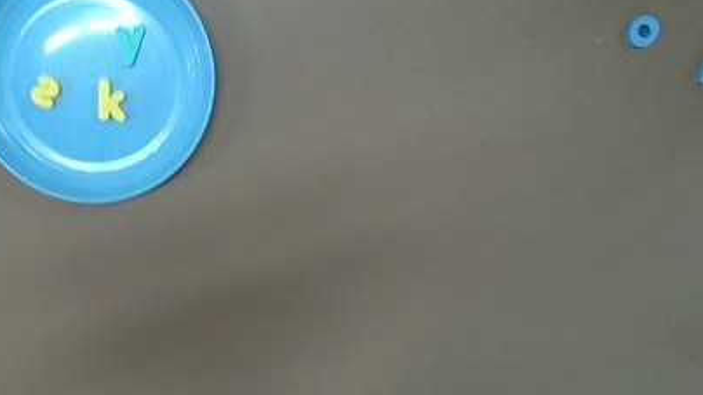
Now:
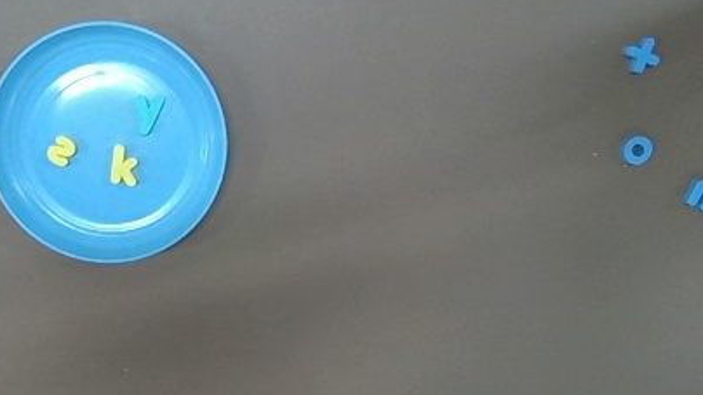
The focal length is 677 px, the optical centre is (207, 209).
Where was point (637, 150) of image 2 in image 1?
[644, 31]
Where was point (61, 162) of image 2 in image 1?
[46, 103]
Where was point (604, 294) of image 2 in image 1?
[621, 188]
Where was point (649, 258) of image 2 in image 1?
[665, 145]
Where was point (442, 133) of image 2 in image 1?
[437, 34]
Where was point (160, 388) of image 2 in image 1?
[172, 328]
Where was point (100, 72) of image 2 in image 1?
[76, 5]
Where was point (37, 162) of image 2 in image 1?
[21, 105]
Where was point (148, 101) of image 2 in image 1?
[129, 31]
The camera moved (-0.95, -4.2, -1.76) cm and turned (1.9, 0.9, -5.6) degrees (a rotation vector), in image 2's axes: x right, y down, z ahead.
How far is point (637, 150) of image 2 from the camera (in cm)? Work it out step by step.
Same point in image 1: (644, 31)
Lens distortion: small
Without the rotation = (644, 31) rotated by (-1.9, -0.9, 5.6) degrees = (640, 98)
Disparity in y = 98 - 150 = -52 px
Pixels from centre = 98 - 209 = -111 px
Depth = (focal length · move down - pixels from centre · move ahead) / disparity = (677 · (-4.2) - (-111) · (-1.76)) / (-52) = (-2843.4 - 195.36) / (-52) = -3038.76 / (-52) = 58.4 cm
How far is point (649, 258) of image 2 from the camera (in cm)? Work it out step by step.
Same point in image 1: (665, 145)
Lens distortion: small
Without the rotation = (665, 145) rotated by (-1.9, -0.9, 5.6) degrees = (652, 212)
Disparity in y = 212 - 258 = -46 px
Pixels from centre = 212 - 209 = 3 px
Depth = (focal length · move down - pixels from centre · move ahead) / disparity = (677 · (-4.2) - 3 · (-1.76)) / (-46) = (-2843.4 - (-5.28)) / (-46) = -2838.12 / (-46) = 61.7 cm
